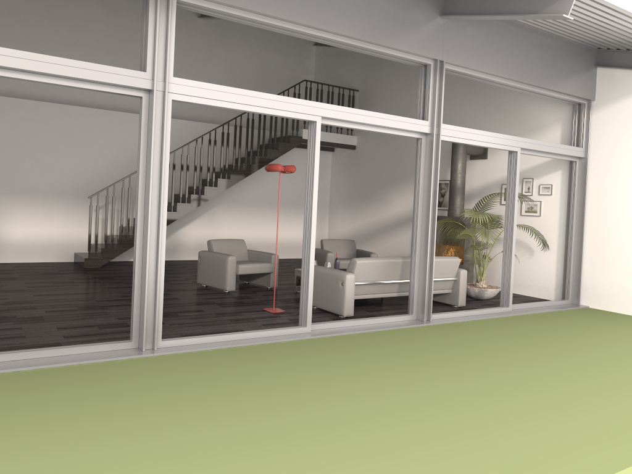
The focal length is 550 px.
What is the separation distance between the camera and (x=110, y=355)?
14.5 feet

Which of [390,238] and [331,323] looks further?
[390,238]

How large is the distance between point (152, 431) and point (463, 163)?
7602 millimetres

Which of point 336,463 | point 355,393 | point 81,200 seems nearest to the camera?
point 336,463

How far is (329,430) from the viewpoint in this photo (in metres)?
3.21

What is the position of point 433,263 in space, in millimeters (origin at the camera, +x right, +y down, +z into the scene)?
(1382, 565, 6431)

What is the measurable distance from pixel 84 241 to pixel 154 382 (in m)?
7.61

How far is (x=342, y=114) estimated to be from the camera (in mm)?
5674

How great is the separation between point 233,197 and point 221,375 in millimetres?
8494

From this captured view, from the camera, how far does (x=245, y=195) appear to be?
12544 millimetres

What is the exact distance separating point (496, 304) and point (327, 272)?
2.86 metres

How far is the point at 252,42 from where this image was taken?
44.5ft

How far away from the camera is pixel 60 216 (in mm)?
10424

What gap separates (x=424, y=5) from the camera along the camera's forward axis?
6.17 metres

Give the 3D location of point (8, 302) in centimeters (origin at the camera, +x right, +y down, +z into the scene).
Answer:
(-361, 102, 643)

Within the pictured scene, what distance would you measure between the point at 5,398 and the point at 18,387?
0.21m

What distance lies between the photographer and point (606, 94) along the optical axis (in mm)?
7997

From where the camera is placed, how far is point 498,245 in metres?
9.49

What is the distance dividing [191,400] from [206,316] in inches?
104

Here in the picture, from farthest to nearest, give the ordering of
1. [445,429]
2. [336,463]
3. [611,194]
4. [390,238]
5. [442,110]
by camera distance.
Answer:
[390,238] > [611,194] > [442,110] > [445,429] > [336,463]

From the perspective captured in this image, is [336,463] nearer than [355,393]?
Yes

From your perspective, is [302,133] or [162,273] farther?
[302,133]

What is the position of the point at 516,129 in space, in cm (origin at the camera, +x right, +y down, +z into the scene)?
(340, -145, 926)
